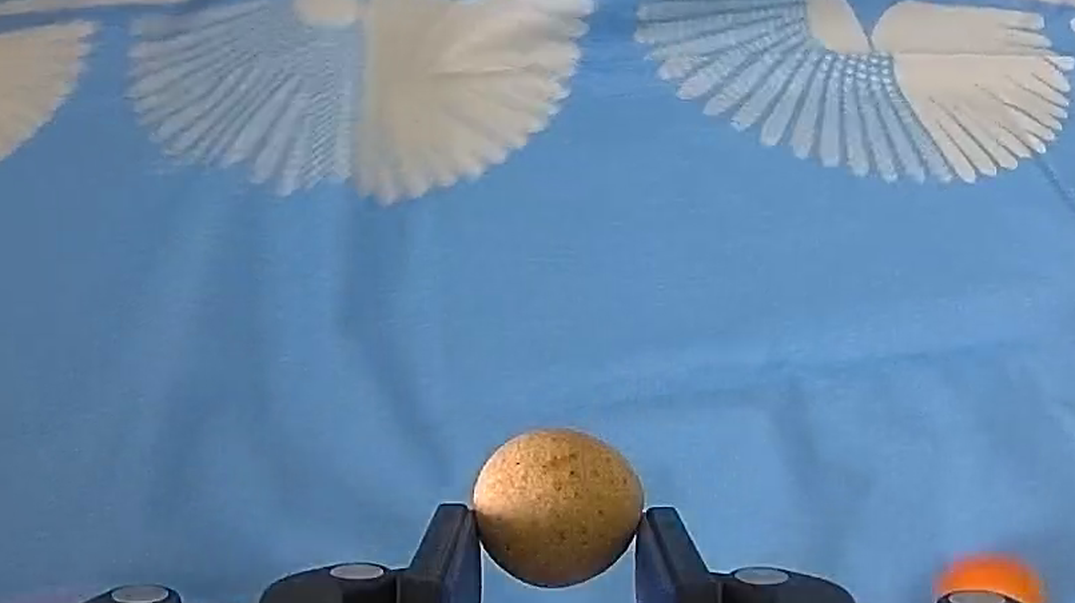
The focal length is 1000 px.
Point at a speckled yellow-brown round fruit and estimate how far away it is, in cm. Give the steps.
Pixel: (557, 503)
Edge pixels: (525, 580), (584, 434)
Span in the image = √((584 - 525)² + (580 - 434)²) = 157 px
True span ≈ 2.2 cm
Distance = focal length × true span / span in the image = 1000 × 2.2 / 157 = 14.0 cm
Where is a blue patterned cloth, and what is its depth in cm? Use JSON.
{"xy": [207, 238], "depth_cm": 40.8}
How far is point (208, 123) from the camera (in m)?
0.46
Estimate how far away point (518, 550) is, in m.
0.13
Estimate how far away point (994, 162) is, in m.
0.47
